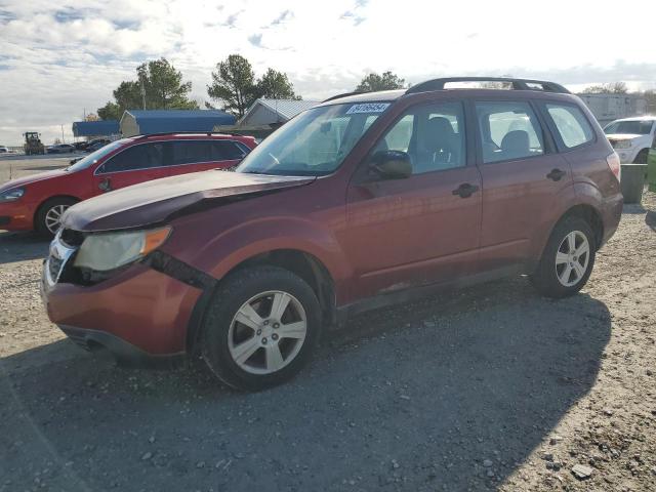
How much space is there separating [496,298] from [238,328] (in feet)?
8.91

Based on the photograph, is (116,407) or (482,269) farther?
(482,269)

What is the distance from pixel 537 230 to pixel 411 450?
8.13 ft

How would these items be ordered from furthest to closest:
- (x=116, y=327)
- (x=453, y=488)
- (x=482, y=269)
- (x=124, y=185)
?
(x=124, y=185) > (x=482, y=269) > (x=116, y=327) > (x=453, y=488)

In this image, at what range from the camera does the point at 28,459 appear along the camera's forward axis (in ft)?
8.46

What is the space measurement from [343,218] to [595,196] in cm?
267

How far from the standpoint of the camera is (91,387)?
327 centimetres

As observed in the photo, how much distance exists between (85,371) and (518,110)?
397cm

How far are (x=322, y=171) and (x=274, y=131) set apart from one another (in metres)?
1.41

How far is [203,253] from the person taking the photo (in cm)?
283

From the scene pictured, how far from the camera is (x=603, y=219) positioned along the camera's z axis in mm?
4727

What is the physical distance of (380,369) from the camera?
342 centimetres

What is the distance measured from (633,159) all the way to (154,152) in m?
12.3

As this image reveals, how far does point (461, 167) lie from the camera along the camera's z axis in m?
3.86

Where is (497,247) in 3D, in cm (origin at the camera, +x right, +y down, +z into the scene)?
(137, 1, 409)

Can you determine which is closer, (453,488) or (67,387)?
(453,488)

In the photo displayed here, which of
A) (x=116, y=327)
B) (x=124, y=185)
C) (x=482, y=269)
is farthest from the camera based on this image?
(x=124, y=185)

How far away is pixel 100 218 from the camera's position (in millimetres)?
2939

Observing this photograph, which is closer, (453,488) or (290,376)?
(453,488)

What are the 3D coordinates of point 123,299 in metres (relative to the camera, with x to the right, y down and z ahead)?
(-1.10, 0.29, 2.73)

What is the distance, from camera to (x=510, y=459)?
2496mm

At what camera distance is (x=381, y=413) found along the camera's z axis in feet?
9.54

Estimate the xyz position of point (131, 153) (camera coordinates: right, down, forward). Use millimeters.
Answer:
(-3225, -1524, 8344)
